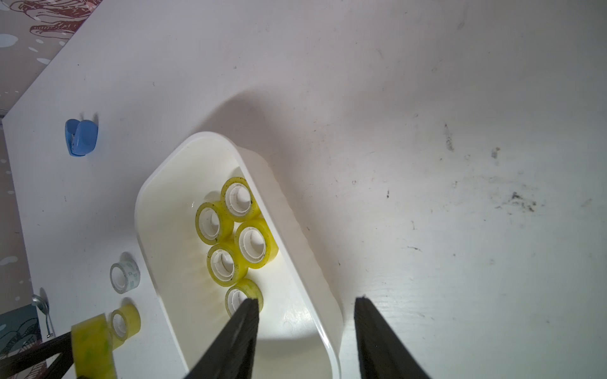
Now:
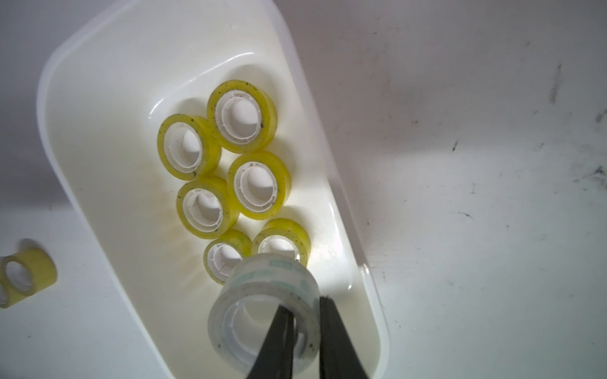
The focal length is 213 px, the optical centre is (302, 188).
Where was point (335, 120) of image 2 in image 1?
[301, 189]
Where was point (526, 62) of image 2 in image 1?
[420, 127]
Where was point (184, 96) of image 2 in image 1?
[208, 191]
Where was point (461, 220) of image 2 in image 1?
[412, 253]
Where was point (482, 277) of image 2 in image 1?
[449, 306]
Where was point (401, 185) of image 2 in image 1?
[356, 230]
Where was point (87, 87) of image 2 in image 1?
[157, 198]
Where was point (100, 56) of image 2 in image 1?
[162, 181]
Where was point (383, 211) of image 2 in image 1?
[348, 253]
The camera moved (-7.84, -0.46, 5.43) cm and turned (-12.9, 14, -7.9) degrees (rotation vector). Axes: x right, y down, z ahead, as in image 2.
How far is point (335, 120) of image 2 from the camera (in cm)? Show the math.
In image 1: (301, 189)
Lens distortion: small
With the camera's turn undone = (301, 189) rotated by (12.9, -14, 7.9) degrees = (250, 136)
Disparity in x = 250 − 335 = -85 px
Pixels from centre = 250 − 302 = -52 px
Depth = (focal length × move right − pixels from centre × move ahead) / disparity = (213 × (-7.84) − (-52) × 5.43) / (-85) = (-1669.92 − (-282.36)) / (-85) = -1387.56 / (-85) = 16.3 cm
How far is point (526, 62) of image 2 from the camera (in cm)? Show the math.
In image 1: (420, 127)
Lens distortion: small, but non-square pixels can throw off triangulation
Depth ≈ 13.5 cm
